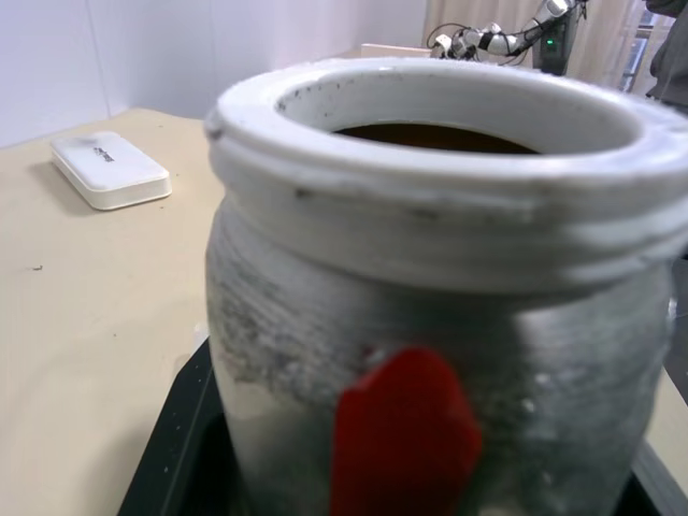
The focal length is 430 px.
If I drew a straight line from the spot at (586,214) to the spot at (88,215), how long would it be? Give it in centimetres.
34 cm

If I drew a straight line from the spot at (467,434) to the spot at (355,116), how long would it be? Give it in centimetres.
5 cm

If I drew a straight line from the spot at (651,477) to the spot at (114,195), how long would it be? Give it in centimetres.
34 cm

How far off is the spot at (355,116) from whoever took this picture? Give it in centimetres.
7 cm

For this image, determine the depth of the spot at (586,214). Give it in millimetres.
62 mm

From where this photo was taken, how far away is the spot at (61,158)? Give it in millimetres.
357 mm

